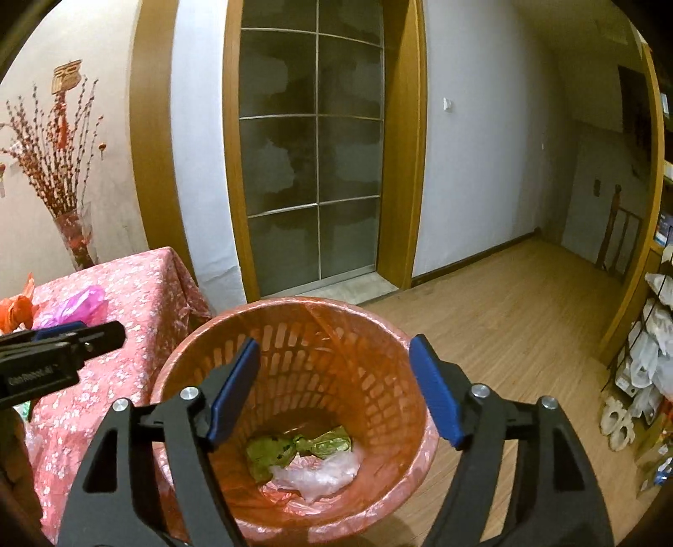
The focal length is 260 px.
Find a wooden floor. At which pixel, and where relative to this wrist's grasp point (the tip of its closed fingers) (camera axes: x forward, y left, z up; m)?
(504, 303), offset (1.411, -1.196, -0.173)

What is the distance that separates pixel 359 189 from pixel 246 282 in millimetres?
890

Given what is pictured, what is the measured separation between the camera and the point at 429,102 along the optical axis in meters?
1.16

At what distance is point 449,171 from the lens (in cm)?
146.4

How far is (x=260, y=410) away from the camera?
1.196ft

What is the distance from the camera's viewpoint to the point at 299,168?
1.30 metres

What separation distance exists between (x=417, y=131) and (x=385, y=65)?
52.3 cm

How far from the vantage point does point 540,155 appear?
6.925ft

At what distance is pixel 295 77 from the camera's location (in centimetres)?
103.2

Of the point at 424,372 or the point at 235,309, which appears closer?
the point at 424,372

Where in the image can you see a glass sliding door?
[311,160]

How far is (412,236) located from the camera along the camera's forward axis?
59.23 inches

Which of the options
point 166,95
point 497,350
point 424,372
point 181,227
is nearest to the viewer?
point 424,372

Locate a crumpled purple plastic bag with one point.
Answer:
(78,309)

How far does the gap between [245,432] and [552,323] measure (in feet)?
6.24

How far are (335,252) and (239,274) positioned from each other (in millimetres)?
731

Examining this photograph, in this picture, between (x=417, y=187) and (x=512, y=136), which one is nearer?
(x=417, y=187)

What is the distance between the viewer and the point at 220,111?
2.436 ft

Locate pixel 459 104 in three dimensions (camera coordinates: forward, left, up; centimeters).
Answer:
(126.7, -80.0, 108.6)

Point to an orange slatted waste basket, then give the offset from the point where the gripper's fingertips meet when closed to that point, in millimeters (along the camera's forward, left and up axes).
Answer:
(390, 366), offset (151, -63, -69)

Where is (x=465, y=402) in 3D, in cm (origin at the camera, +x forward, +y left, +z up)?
(7.1, -4.4, -4.3)
